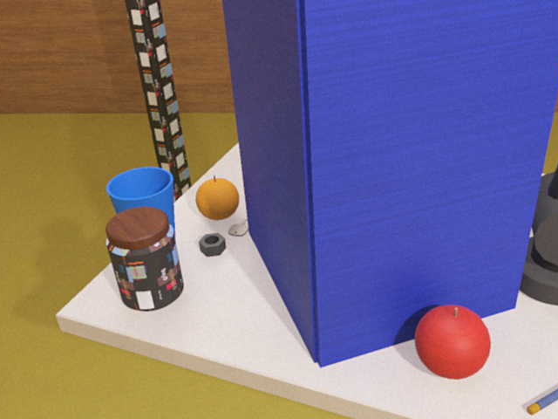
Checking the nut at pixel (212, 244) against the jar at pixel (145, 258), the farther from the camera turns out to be the nut.
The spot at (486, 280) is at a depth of 649 mm.
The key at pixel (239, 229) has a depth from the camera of 865 mm.
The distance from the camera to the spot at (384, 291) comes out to 606 mm.
